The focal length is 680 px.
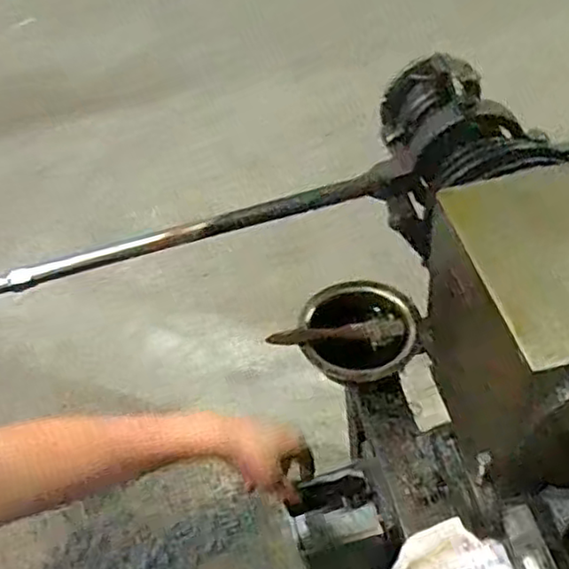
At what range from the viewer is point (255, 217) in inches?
25.72

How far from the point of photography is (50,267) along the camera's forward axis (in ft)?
2.135

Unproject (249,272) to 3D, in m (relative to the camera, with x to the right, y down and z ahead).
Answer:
(-0.091, -0.029, 1.851)

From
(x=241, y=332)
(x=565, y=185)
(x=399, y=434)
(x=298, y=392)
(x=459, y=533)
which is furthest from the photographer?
(x=241, y=332)

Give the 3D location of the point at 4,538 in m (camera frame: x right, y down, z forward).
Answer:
(-0.587, 0.538, 1.442)

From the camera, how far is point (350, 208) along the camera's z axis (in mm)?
1777

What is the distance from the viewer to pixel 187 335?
1.841 metres

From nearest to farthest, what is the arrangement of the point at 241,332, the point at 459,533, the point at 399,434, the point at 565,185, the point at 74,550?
the point at 565,185 → the point at 459,533 → the point at 399,434 → the point at 74,550 → the point at 241,332

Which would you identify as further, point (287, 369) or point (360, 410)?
point (287, 369)

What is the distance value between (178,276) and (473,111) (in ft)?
4.529

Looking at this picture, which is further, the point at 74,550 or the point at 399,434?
the point at 74,550

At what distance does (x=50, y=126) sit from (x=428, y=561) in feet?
8.087

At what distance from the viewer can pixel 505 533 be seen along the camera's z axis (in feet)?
1.640

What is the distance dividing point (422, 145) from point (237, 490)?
1.054 m

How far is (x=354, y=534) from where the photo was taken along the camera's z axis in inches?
27.42

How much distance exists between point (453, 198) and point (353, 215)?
128.0 centimetres

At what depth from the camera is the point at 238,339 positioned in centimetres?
180.3

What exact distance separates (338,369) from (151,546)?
0.886 m

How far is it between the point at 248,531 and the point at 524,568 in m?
1.007

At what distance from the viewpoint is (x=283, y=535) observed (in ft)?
4.572

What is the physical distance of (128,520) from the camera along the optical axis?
4.822 feet

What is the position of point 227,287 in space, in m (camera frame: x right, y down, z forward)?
(-0.151, 0.011, 1.853)

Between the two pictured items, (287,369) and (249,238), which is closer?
(287,369)
